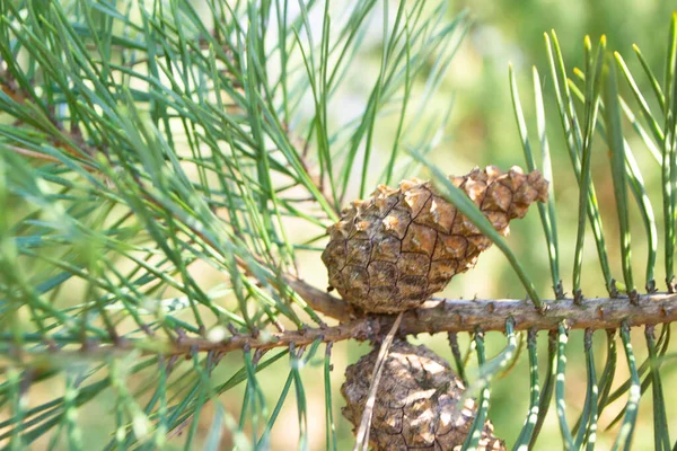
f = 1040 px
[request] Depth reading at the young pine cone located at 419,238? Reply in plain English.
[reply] The young pine cone located at 419,238 is at a depth of 7.8 inches.
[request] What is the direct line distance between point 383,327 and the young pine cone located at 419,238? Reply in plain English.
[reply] In the real scene, point 383,327 and the young pine cone located at 419,238 are separated by 0.9 inches, point to point.
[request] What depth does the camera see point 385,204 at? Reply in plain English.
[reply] Along the camera's viewing axis, point 385,204 is 8.0 inches out.
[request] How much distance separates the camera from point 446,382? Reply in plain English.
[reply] Point 446,382 sits 7.8 inches from the camera.
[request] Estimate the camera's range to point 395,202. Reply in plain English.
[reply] The distance from the camera to point 395,202 comes out to 8.0 inches.
